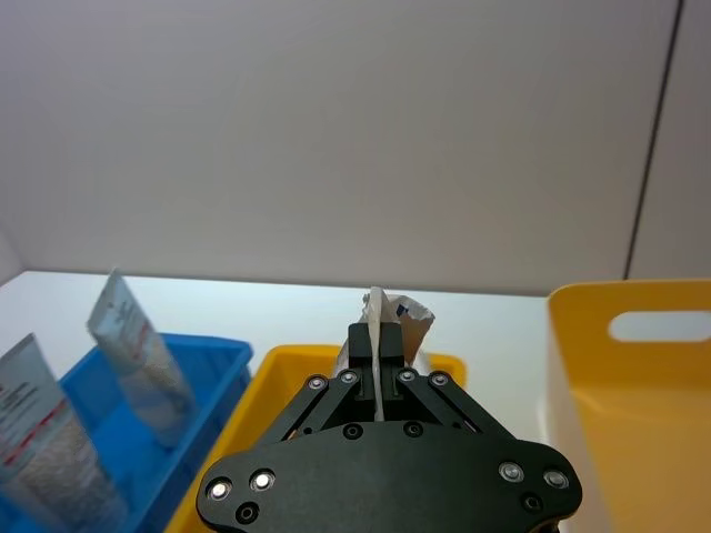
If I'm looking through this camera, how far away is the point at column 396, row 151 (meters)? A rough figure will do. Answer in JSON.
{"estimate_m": 0.46}

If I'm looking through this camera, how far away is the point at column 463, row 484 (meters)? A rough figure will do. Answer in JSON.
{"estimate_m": 0.10}

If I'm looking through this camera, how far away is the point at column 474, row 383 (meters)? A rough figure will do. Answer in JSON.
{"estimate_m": 0.42}

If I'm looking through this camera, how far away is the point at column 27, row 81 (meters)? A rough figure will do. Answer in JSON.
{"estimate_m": 0.54}

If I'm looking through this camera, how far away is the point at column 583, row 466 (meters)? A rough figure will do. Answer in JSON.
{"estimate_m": 0.24}

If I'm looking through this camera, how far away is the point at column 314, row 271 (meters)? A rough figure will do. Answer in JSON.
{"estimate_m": 0.59}

